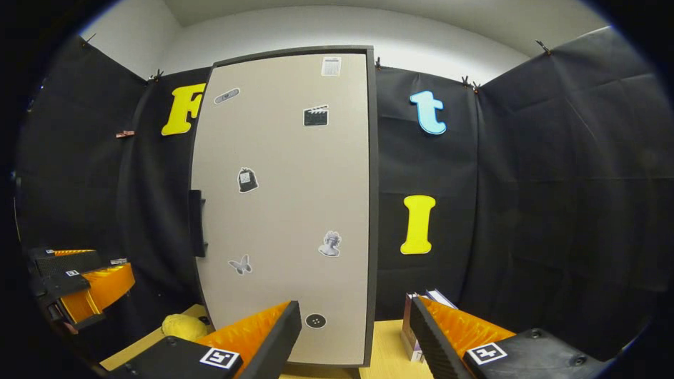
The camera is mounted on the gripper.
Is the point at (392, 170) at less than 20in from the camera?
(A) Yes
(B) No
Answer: B
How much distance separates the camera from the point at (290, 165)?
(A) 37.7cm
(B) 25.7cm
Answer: A
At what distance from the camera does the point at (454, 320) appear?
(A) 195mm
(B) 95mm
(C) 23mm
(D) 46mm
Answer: B
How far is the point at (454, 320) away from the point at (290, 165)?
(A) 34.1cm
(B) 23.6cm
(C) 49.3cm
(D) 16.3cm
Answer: A
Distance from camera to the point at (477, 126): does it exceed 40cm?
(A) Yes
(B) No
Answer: A
